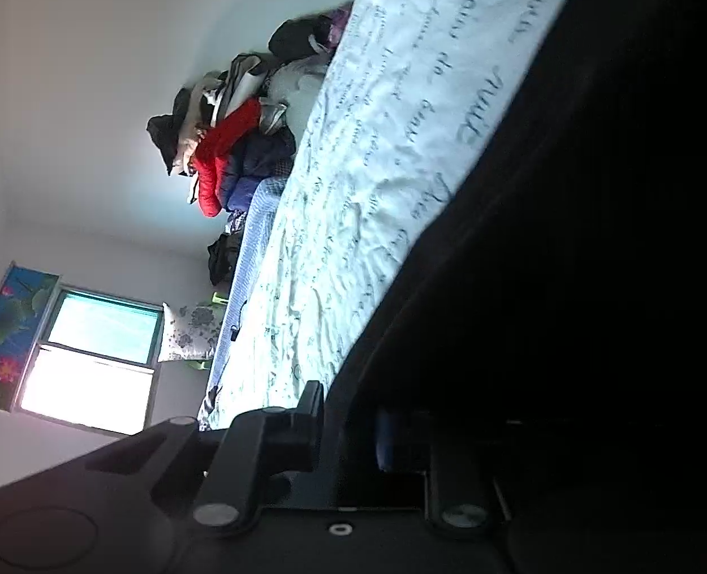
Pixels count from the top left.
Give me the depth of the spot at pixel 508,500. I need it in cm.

6.3 cm

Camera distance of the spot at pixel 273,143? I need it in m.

2.094 m

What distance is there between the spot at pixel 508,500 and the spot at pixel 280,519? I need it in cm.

3.9 cm

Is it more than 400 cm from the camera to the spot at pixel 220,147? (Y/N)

N

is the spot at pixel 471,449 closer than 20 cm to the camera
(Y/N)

Y

